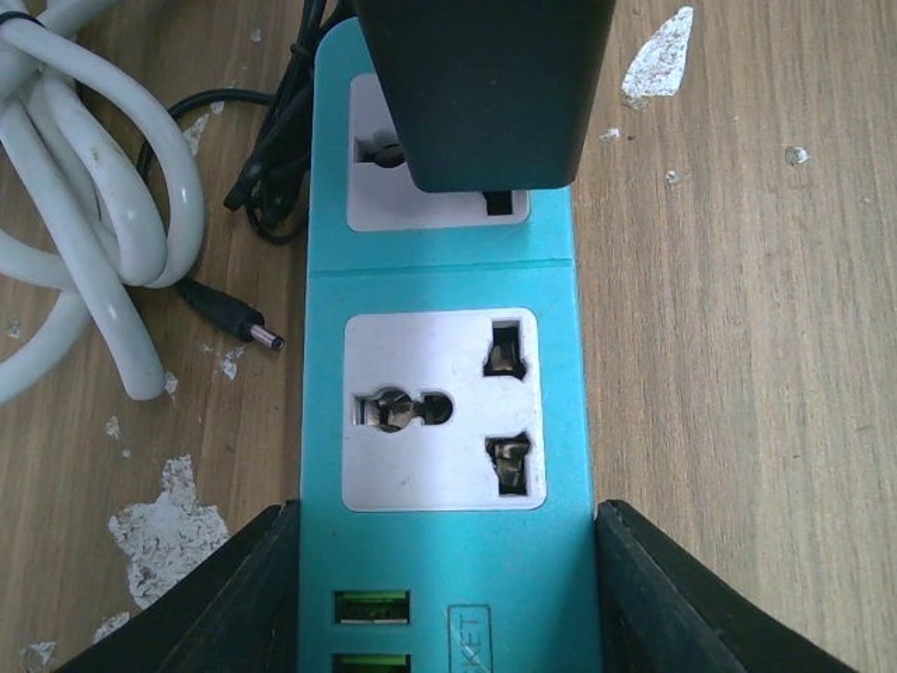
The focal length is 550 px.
- tool-frame planar TCP move to the teal socket strip @ column 437, row 288 (cm; positive means right and down): -0.2, -3.9
- fingertip offset to the loose barrel connector @ column 231, row 320 (cm; count right and down and forward as positive): -5.2, -2.1, 4.8
- fingertip plane to the teal socket strip @ column 437, row 288 (cm): 2.1
